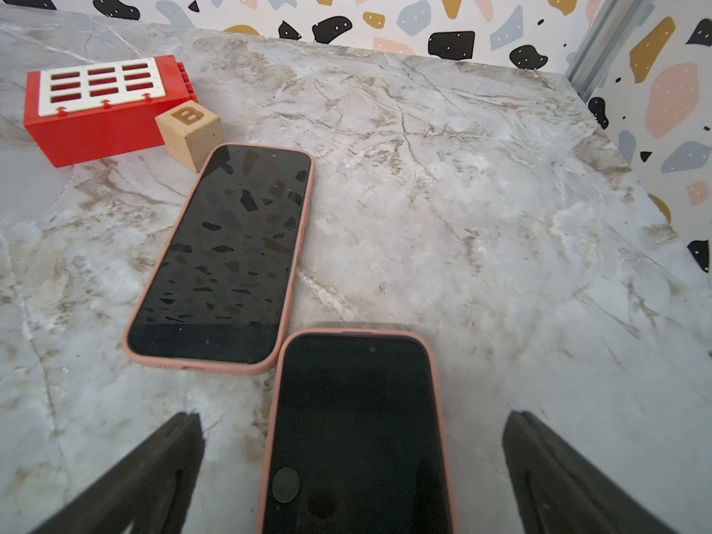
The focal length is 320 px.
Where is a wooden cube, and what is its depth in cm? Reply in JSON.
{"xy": [187, 124], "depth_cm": 21.3}
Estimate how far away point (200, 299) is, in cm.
16.4
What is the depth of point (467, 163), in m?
0.27
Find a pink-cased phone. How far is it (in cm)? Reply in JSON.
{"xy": [149, 360], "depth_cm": 14.6}
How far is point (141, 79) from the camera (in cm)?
23.2
